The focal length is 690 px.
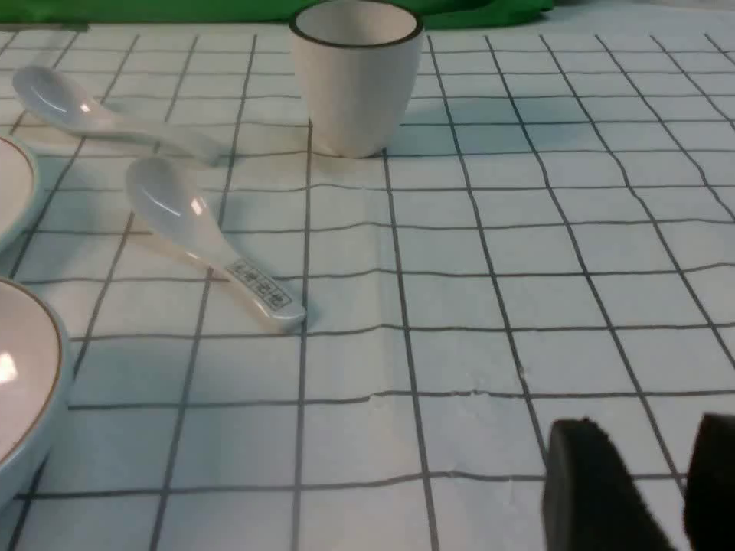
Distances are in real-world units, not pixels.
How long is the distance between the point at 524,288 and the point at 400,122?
0.467 feet

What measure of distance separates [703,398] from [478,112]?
0.261m

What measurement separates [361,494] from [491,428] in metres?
0.059

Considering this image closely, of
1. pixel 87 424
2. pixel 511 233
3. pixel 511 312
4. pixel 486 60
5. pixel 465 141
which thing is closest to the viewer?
pixel 87 424

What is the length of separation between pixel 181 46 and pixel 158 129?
14.0 centimetres

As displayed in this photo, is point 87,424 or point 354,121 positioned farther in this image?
point 354,121

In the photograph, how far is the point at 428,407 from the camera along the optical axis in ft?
0.921

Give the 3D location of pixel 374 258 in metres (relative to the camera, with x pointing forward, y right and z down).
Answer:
(0.355, 0.003, -0.009)

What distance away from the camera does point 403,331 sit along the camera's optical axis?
31.4cm

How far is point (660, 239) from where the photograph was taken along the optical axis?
367 mm

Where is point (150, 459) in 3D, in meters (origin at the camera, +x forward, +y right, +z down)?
(0.264, -0.081, 0.069)

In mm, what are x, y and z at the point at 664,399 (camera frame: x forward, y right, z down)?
(283, 123, 51)

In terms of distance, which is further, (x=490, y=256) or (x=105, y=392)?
(x=490, y=256)

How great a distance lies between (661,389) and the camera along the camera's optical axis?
28.7 cm

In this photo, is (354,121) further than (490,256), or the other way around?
(354,121)

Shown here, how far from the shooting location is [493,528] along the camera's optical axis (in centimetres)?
24.0

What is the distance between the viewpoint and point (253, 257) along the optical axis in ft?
1.170

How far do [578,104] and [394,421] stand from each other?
1.016 feet

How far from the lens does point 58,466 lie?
10.32 inches

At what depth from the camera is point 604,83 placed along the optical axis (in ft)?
1.679

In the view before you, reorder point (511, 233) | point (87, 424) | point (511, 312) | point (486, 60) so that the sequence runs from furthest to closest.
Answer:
point (486, 60) → point (511, 233) → point (511, 312) → point (87, 424)

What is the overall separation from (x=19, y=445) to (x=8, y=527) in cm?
4.8

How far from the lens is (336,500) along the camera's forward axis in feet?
0.816
